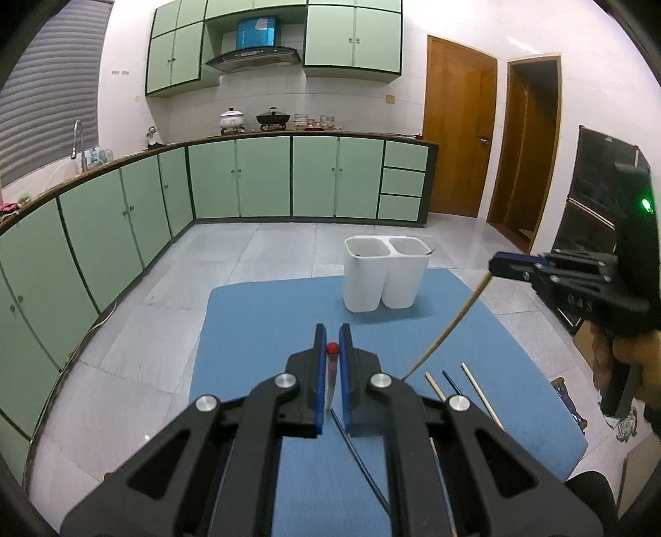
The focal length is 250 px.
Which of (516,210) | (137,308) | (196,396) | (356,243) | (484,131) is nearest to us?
(196,396)

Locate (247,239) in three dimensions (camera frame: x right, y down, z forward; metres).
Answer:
(-0.646, -0.237, 1.858)

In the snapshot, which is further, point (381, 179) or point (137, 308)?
point (381, 179)

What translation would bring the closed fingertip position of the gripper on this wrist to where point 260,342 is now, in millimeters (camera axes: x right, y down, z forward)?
(-116, 82, 261)

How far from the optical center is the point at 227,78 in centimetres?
183.0

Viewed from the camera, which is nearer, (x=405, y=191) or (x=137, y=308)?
(x=137, y=308)

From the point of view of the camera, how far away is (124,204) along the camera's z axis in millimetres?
1092

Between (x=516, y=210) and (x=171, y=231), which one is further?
(x=516, y=210)

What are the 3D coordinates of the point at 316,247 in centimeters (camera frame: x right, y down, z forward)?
(-11.2, -16.6, 177.7)

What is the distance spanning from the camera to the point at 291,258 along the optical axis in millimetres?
1635

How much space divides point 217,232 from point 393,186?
59.93 inches

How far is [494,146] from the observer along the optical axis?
2170 mm

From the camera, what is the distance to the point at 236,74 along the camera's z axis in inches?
71.78

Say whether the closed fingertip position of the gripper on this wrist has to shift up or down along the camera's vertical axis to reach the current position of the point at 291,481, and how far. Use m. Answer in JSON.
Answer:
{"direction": "down", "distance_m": 0.202}

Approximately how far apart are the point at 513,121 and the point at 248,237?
2974 mm

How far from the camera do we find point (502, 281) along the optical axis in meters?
1.50

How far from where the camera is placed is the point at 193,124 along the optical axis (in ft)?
6.72

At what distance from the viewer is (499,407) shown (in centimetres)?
28.2

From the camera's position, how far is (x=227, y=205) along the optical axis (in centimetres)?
205.6

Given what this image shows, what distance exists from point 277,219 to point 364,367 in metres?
2.17

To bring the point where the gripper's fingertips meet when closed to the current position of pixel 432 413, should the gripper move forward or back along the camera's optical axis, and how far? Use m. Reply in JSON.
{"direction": "back", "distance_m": 0.067}

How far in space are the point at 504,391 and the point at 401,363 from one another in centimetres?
18.7

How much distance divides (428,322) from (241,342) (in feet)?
1.10

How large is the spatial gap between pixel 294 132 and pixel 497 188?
7.401 ft

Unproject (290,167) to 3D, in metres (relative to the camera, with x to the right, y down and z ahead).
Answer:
(-0.334, -0.833, 1.903)

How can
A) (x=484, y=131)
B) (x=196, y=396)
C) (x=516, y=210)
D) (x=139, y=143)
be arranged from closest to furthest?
(x=196, y=396)
(x=139, y=143)
(x=484, y=131)
(x=516, y=210)

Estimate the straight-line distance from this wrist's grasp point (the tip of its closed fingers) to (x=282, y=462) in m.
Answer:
0.22
